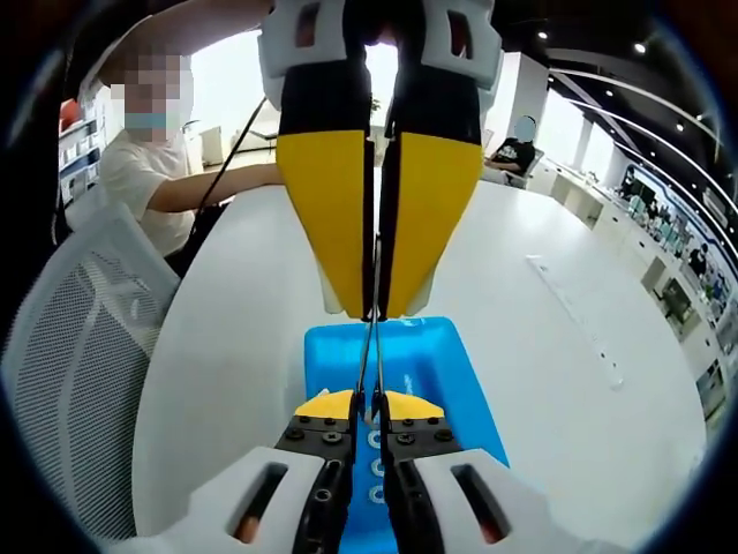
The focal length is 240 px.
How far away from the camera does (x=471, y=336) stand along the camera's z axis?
0.822 feet

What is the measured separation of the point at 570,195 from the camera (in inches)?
81.35

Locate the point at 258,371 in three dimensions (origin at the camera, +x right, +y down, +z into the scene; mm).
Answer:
(-104, 81, 197)

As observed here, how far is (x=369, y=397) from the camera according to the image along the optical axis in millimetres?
188

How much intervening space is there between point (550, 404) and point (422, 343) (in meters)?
0.167

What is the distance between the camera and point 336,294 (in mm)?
61

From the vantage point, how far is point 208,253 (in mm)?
315

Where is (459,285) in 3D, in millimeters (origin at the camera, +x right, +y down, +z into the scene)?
(117, 4, 313)

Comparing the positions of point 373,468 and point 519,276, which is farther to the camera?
point 519,276

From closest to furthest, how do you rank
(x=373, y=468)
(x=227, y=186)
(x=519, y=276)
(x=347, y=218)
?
(x=347, y=218)
(x=373, y=468)
(x=519, y=276)
(x=227, y=186)

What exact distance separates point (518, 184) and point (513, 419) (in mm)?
2174

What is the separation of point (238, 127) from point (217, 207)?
12.245ft

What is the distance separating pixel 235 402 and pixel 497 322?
29.5cm

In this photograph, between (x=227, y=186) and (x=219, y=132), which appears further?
(x=219, y=132)

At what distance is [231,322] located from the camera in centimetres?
23.2

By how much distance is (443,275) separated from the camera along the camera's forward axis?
1.070ft

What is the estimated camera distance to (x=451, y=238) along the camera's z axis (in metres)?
0.403
